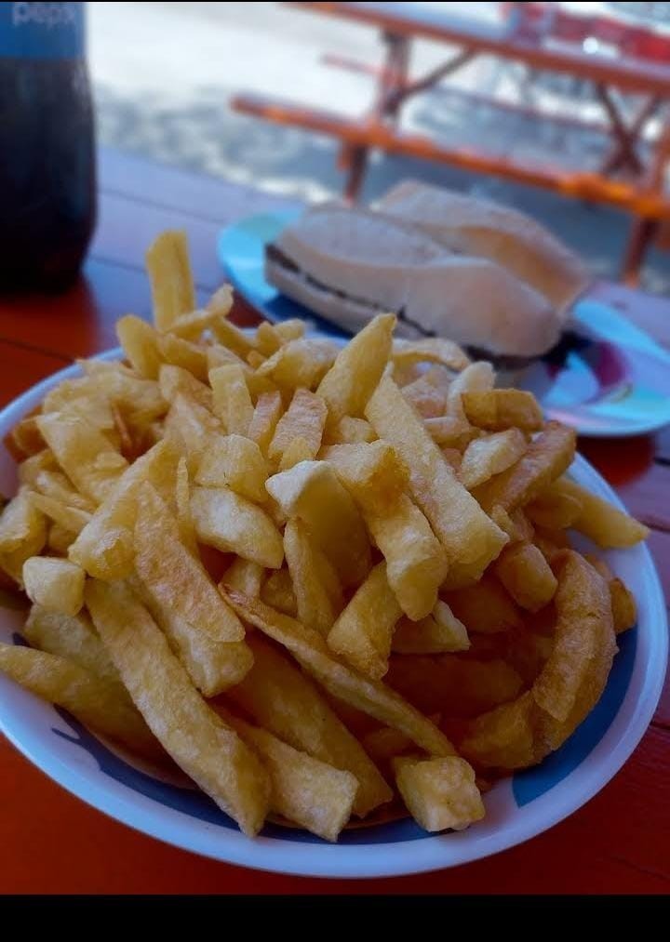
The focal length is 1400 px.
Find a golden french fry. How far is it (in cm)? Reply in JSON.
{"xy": [178, 707], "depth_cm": 44.7}
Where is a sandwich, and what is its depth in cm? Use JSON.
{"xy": [412, 283], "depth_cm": 66.9}
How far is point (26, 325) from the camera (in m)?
0.65
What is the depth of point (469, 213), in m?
0.72
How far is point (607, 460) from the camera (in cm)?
63.6
